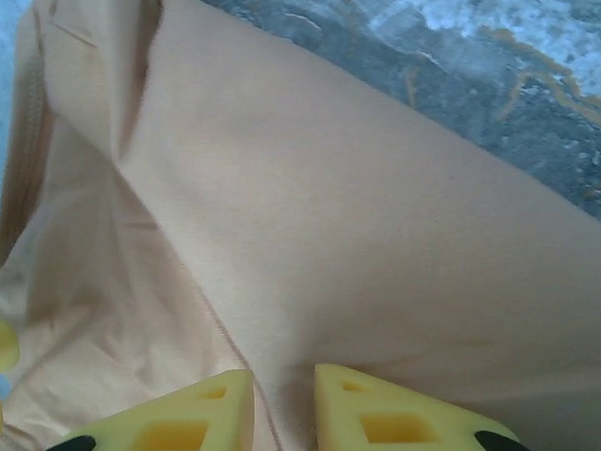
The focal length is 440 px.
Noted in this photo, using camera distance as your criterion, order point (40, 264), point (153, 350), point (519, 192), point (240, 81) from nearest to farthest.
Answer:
point (519, 192)
point (240, 81)
point (153, 350)
point (40, 264)

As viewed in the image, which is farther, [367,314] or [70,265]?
[70,265]

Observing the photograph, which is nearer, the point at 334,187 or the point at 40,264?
the point at 334,187

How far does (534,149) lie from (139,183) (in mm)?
101

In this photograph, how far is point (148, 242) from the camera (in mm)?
148

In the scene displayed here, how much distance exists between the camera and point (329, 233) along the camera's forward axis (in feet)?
0.337

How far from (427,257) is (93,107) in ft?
0.391

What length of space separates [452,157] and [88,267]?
13.4 centimetres

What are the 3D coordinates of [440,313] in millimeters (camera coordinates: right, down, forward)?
(30, 19, 95)

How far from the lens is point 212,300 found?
116mm

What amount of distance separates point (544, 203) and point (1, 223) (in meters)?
0.212

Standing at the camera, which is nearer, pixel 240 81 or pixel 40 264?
pixel 240 81

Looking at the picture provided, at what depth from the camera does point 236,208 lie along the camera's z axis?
110 mm

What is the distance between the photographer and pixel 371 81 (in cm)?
11.5

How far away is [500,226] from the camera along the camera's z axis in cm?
9.1

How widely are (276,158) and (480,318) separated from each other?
0.188ft

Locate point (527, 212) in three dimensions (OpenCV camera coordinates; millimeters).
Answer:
(45, -3, 89)

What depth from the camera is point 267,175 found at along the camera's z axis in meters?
0.107

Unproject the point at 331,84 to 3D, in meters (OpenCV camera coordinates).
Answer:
(0.007, -0.034, 0.105)

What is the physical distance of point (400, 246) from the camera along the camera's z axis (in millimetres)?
97

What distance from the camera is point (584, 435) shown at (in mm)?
85

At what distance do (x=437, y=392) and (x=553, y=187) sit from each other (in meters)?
0.050

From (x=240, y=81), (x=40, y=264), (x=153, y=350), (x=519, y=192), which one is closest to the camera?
(x=519, y=192)
